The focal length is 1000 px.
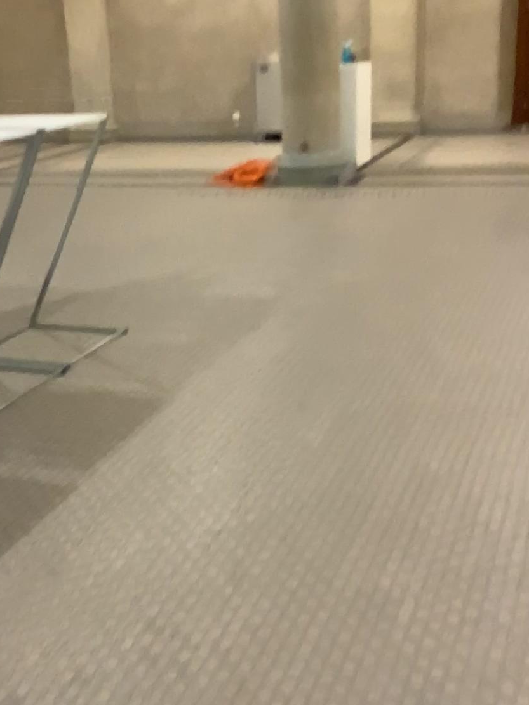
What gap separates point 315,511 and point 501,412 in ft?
3.44

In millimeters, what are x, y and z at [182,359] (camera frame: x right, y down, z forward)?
(-379, 34, 4606)

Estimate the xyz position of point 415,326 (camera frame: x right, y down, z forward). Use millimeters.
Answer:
(715, -123, 4824)

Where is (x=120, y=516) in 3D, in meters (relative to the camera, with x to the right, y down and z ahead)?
(-0.46, 0.53, 3.18)

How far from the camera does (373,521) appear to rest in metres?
3.13

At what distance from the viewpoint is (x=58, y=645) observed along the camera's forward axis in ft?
8.23

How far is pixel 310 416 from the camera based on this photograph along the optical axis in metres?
3.96

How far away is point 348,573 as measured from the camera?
112 inches

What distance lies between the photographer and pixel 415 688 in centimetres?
235

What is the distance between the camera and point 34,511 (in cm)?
323

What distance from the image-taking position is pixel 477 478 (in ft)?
11.1

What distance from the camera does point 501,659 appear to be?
2.45 metres

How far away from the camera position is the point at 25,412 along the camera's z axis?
13.4 ft

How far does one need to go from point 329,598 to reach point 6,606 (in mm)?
877
